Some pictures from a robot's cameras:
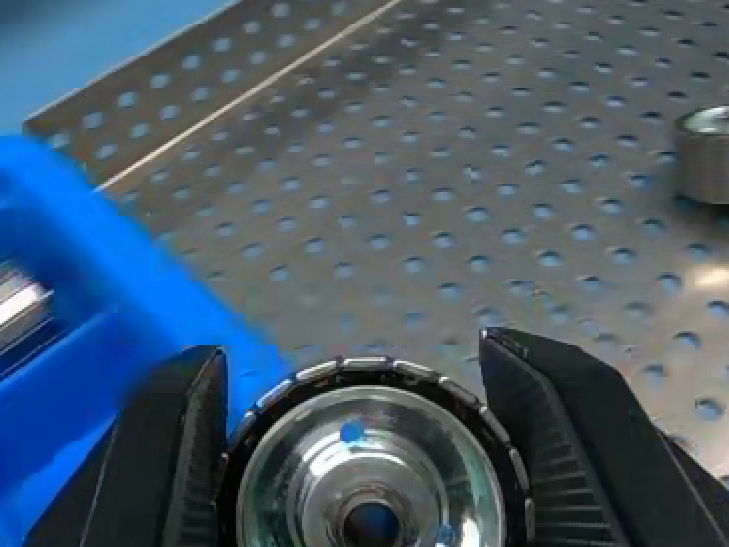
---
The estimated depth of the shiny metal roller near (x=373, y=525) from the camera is 8.6 centimeters.
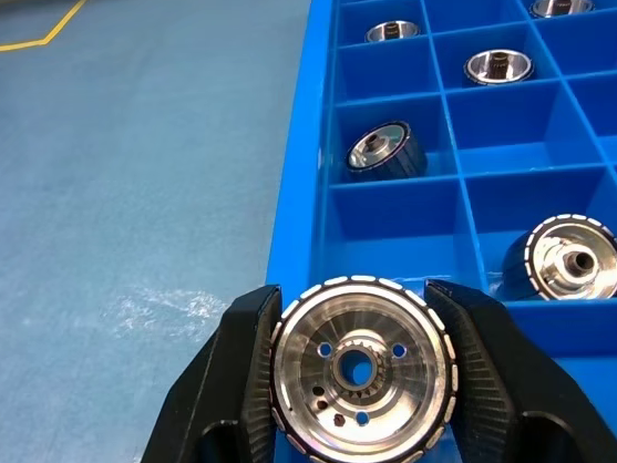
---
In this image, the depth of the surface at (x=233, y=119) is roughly 31.6 centimeters.
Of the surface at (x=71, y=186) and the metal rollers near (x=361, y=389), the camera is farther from the surface at (x=71, y=186).
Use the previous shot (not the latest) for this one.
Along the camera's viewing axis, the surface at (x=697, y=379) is 23.9 centimeters out.
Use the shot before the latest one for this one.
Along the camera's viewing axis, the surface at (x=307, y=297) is 26.6 centimeters out.
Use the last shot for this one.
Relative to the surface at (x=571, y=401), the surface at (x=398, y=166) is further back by 13.2 centimeters.
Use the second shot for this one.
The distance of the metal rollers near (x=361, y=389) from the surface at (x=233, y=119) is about 26.5 centimeters.
